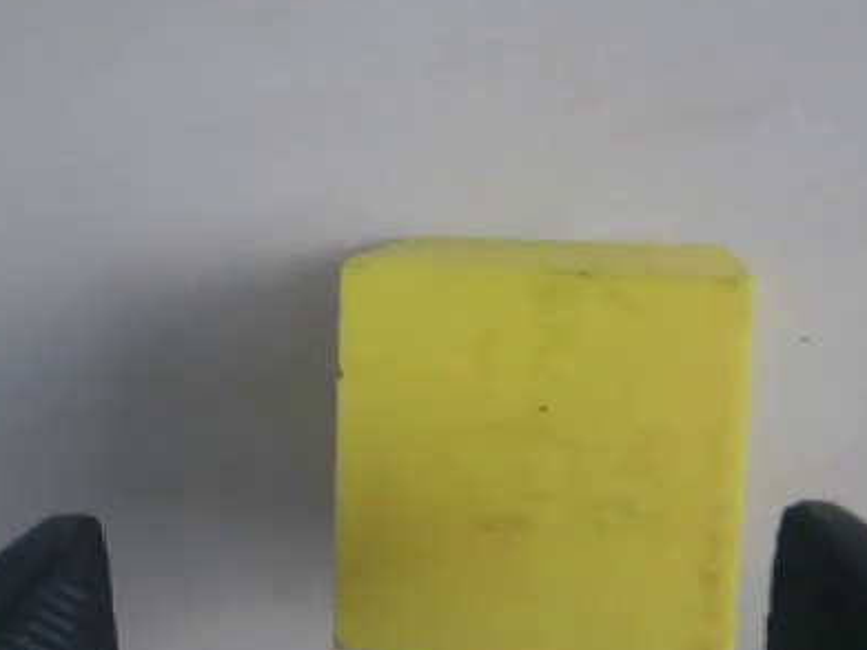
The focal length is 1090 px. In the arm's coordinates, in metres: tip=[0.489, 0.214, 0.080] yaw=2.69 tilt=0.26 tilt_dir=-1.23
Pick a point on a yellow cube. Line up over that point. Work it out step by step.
Yellow cube: pixel (544, 395)
Where the gripper would land: (487, 467)
Gap right in the image ≈ 0.007 m
Gap up in the image ≈ 0.011 m
Image right, in the arm's axes = (cos(yaw), sin(yaw)) = (cos(2.69), sin(2.69)) = (-0.900, 0.436)
Image up, in the arm's axes = (-sin(yaw), cos(yaw)) = (-0.436, -0.900)
Move = gap right * image right + gap up * image up = 0.007 * (-0.900, 0.436) + 0.011 * (-0.436, -0.900) = (-0.011, -0.007) m
Goal = tip + move = (0.489, 0.214) + (-0.011, -0.007) = (0.478, 0.207) m
Distance to move = sqrt((-0.011)^2 + (-0.007)^2) = 0.013 m
Already lined up (within 0.02 m)? 0.013 < 0.02, so yes
